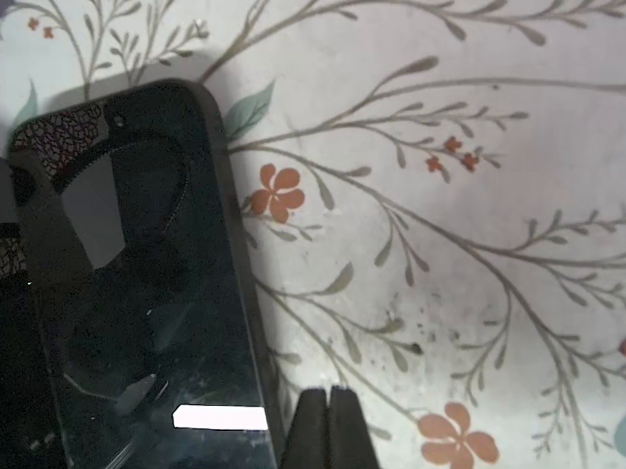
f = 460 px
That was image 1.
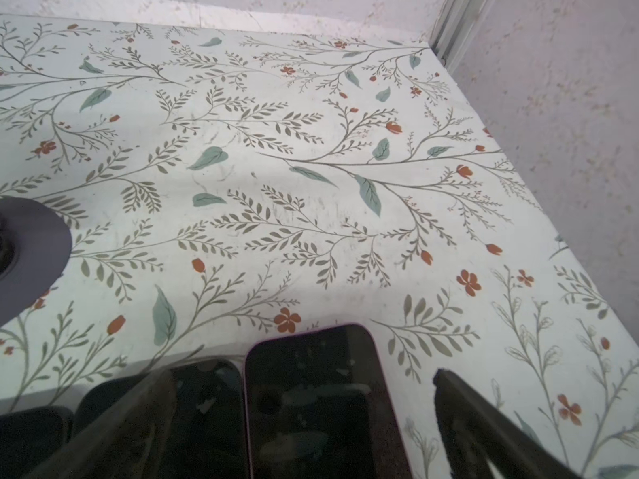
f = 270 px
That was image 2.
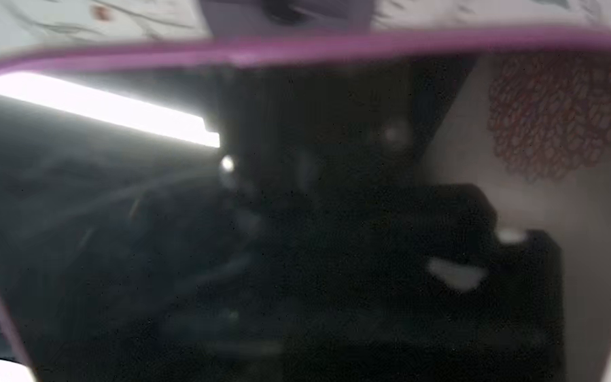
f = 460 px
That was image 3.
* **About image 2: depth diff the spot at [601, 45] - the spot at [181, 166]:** 2 in
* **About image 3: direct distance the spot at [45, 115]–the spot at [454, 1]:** 9 in
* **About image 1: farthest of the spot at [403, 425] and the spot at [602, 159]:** the spot at [403, 425]
